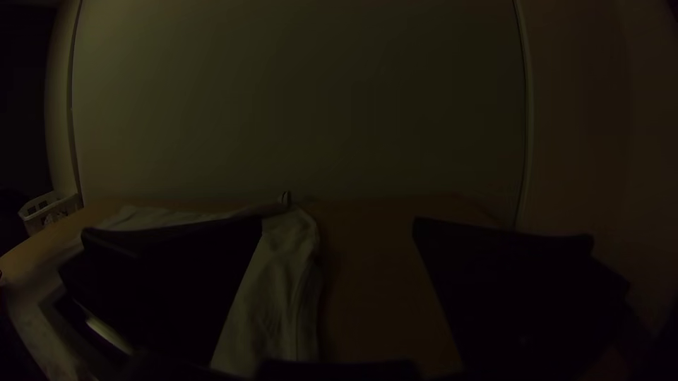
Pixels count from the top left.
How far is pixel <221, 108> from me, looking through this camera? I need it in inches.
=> roughly 22.1 in
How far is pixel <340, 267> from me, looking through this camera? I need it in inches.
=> roughly 12.3 in
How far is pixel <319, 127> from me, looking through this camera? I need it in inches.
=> roughly 22.3 in
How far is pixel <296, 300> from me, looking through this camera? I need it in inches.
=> roughly 9.5 in
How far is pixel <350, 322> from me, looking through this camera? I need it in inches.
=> roughly 8.3 in
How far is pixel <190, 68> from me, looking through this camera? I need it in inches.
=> roughly 21.2 in
